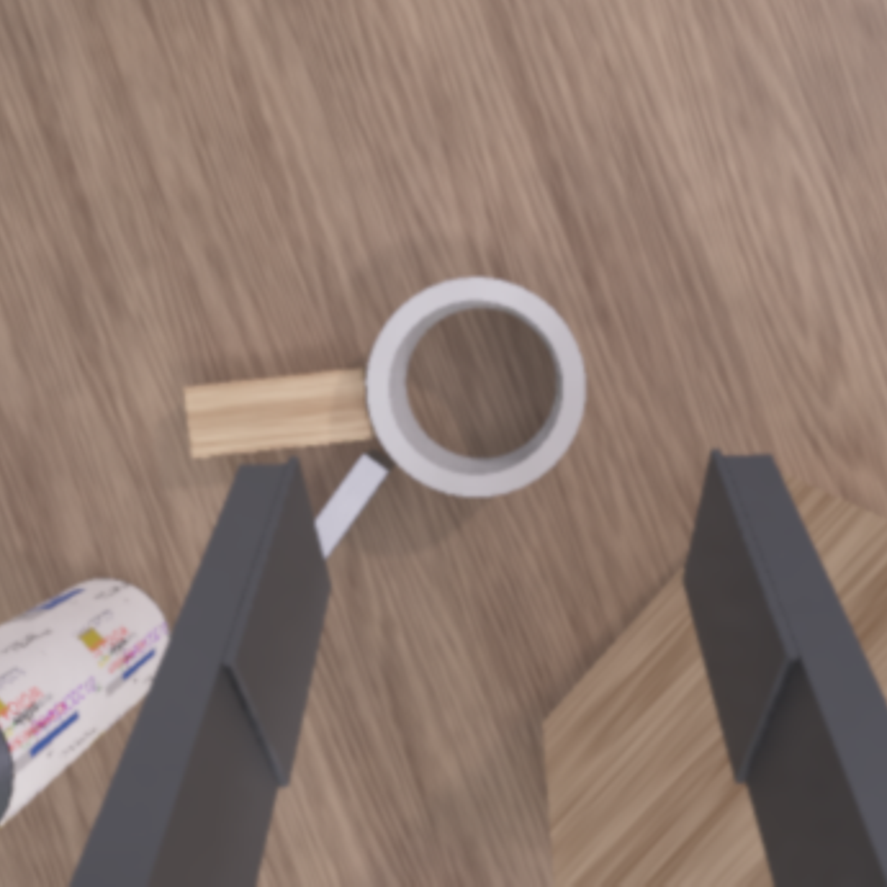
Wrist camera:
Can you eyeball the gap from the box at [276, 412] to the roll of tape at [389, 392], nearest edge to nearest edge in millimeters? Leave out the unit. 5
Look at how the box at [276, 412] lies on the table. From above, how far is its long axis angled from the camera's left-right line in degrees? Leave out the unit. 7
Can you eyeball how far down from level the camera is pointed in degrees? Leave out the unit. 81
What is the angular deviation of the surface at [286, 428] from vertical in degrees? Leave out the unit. 90
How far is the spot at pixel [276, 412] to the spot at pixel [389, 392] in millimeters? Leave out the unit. 61
